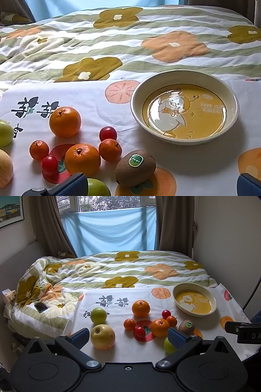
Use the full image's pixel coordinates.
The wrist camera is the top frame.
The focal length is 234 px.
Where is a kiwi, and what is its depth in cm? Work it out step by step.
Pixel: (136, 168)
Opposite edges: (114, 177), (154, 159)
Apparent size = √((154 - 114)² + (177 - 159)²) = 44 px
True size ≈ 6.4 cm
Depth = focal length · true size / apparent size = 234 · 6.4 / 44 = 34.0 cm
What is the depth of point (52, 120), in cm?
39.2
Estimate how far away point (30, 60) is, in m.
1.007
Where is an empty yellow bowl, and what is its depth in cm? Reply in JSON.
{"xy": [184, 112], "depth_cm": 44.9}
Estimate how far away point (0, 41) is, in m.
1.099
